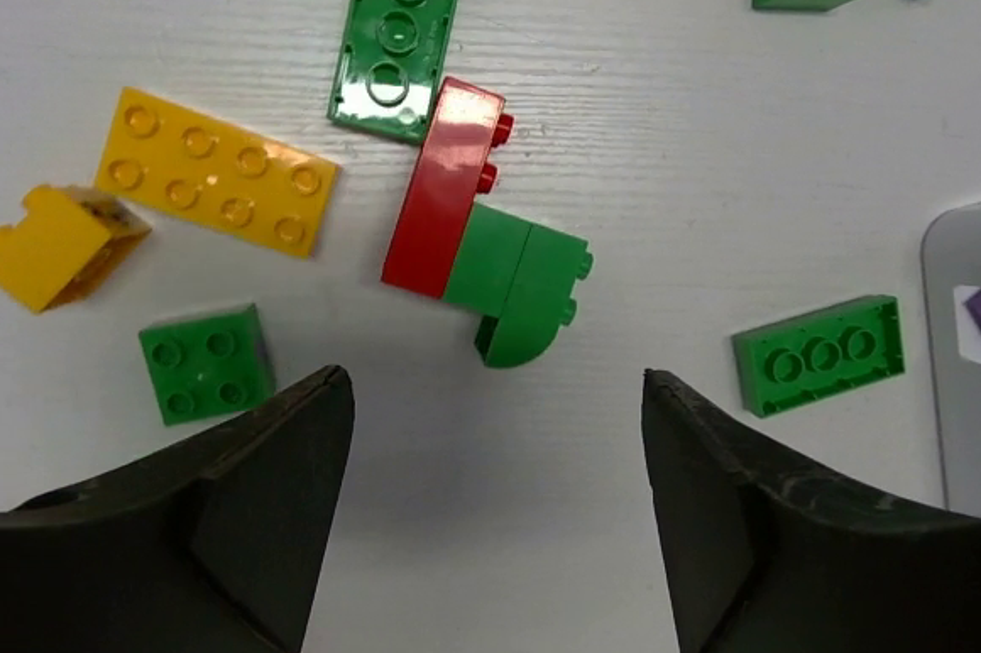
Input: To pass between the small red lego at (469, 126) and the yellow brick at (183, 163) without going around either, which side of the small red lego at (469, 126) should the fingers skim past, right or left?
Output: Left.
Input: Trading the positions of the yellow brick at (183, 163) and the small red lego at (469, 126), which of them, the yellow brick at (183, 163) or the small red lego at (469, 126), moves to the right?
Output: The yellow brick.
